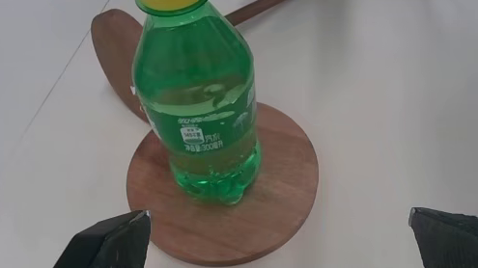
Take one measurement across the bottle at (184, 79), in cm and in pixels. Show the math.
True span ~ 6.1 cm
Edges: (132, 83), (254, 74)
Apparent span = sqrt((254 - 132)**2 + (83 - 74)**2) = 122 px
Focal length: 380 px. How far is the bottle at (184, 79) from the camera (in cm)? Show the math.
Distance from the camera = focal length * true span / apparent span = 380 * 6.1 / 122 = 19.0 cm
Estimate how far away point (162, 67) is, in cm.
17.2
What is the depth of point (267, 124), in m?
0.301
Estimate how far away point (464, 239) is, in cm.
7.8
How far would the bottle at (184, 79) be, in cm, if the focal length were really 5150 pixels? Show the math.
Distance from the camera = focal length * true span / apparent span = 5150 * 6.1 / 122 = 257.5 cm
